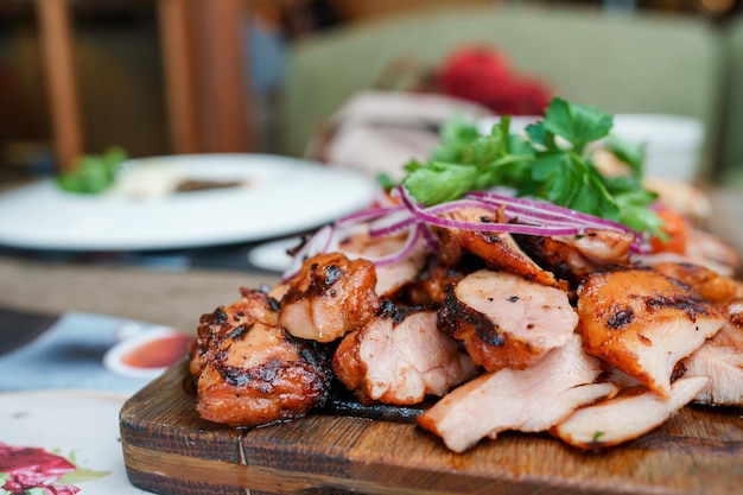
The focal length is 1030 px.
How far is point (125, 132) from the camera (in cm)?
117.2
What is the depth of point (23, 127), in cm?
105.7
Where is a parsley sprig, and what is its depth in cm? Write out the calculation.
Pixel: (539, 164)
Opposite edges: (406, 164), (641, 173)
Apparent size = sqrt((641 - 406)^2 + (173 - 164)^2) = 235 px
Physical size ≈ 9.4 cm
Distance from the camera = focal length * physical size / apparent size = 1030 * 9.4 / 235 = 41.2 cm
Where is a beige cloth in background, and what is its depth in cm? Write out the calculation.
Pixel: (388, 131)
Opposite edges: (308, 152), (488, 109)
Apparent size = sqrt((488 - 308)^2 + (152 - 109)^2) = 185 px
Physical size ≈ 14.3 cm
Distance from the camera = focal length * physical size / apparent size = 1030 * 14.3 / 185 = 79.6 cm
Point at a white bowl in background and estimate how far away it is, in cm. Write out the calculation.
Pixel: (651, 133)
Opposite edges: (482, 119), (700, 150)
Apparent size = sqrt((700 - 482)^2 + (150 - 119)^2) = 220 px
Physical size ≈ 13.1 cm
Distance from the camera = focal length * physical size / apparent size = 1030 * 13.1 / 220 = 61.3 cm
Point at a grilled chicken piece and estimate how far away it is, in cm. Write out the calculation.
Pixel: (518, 398)
Opposite edges: (425, 429), (598, 369)
Apparent size = sqrt((598 - 425)^2 + (429 - 369)^2) = 183 px
Physical size ≈ 6.1 cm
Distance from the camera = focal length * physical size / apparent size = 1030 * 6.1 / 183 = 34.3 cm
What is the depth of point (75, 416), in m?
0.393
